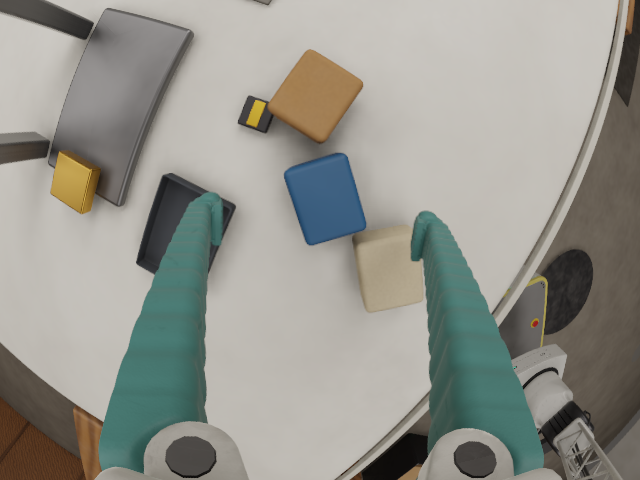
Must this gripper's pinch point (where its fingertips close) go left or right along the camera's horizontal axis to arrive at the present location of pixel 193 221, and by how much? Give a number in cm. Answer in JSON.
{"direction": "left", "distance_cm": 8.9}

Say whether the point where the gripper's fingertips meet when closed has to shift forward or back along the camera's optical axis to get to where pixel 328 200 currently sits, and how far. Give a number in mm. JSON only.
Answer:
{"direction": "forward", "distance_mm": 53}

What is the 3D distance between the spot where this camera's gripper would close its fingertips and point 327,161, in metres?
0.09

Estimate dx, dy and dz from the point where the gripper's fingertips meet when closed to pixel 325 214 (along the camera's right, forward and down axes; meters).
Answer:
(0.008, 0.058, -0.013)

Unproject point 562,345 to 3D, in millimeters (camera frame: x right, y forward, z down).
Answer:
(1635, 1496, 711)

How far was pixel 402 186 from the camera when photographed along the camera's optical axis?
0.43 m

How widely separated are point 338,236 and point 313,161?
0.10m

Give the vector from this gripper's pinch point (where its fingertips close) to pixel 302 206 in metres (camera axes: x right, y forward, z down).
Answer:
(-0.019, 0.055, -0.022)

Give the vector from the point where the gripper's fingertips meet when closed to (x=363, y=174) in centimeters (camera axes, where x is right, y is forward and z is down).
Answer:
(6.4, 12.3, -7.7)

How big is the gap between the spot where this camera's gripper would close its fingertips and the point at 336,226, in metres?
0.07

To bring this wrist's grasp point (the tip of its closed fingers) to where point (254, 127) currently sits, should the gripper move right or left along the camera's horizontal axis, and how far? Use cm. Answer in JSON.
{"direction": "left", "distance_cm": 8.8}

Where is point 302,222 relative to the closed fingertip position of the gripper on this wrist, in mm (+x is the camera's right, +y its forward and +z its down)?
(-19, 61, -4)

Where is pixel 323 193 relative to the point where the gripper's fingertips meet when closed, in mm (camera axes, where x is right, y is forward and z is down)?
(6, 51, -37)

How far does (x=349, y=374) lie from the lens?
0.53 metres

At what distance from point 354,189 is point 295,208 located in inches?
2.91

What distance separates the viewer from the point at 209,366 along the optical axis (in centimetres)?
52.3

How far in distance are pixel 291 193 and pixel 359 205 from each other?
0.08 meters

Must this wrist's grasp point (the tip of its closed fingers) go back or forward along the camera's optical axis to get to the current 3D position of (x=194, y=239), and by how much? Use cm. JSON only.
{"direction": "back", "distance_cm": 13.5}

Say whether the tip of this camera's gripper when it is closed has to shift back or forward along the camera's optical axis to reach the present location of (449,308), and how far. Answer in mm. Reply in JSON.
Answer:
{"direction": "back", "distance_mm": 186}

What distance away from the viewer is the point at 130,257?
1.497 feet
